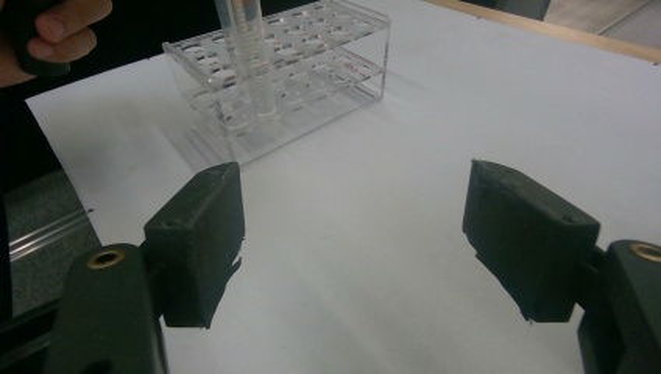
Prompt: Tell me: the spot at pixel [24, 142] or the spot at pixel [331, 59], which is nearer the camera?
Response: spot at pixel [331, 59]

Prompt: Depth reading at the spot at pixel [155, 95] in metres? Just the number.
Response: 0.337

Prompt: So how far away from us is the spot at pixel [19, 19] in this picture in metres? Just the number.
Response: 0.196

Prompt: How far is the spot at pixel [476, 80] from where the picture was taken in metres? Just the number.
Response: 0.336

Prompt: Please report how much more distance separates the camera from the spot at pixel [30, 155] than from the spot at pixel [577, 116]. Measure in metres. Just the number.
Response: 0.755

